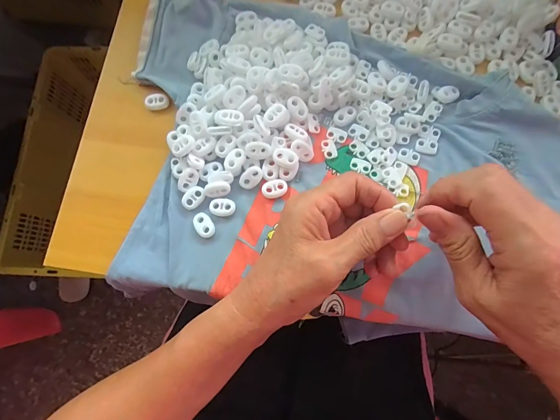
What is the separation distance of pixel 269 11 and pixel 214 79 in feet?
0.302

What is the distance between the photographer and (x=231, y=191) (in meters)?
0.282

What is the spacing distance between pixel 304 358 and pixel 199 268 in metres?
0.212

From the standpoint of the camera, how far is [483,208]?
0.567 feet

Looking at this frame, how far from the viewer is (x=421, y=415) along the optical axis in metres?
0.350

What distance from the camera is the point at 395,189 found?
10.75 inches

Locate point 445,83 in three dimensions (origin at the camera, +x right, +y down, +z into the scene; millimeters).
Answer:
(152, -116, 287)

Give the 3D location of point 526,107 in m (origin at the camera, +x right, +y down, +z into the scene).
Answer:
(0.213, -0.089, 0.270)

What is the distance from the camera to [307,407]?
1.220 ft

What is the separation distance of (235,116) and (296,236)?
13.3 centimetres

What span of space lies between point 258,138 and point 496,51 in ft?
0.789

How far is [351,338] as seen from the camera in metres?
0.374

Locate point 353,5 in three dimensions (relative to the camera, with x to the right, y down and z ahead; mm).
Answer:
(73, -204, 312)

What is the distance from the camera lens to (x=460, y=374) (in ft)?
2.364

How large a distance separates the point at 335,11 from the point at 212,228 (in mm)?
245

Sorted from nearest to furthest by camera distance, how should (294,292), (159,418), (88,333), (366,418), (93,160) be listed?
(294,292), (159,418), (93,160), (366,418), (88,333)

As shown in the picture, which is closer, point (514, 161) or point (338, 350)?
point (514, 161)

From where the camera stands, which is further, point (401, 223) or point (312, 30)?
point (312, 30)

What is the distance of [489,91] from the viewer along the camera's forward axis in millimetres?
276

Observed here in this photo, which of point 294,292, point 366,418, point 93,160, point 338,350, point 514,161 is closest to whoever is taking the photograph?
point 294,292

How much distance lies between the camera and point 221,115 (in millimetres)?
277

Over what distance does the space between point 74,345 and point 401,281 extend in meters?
0.867
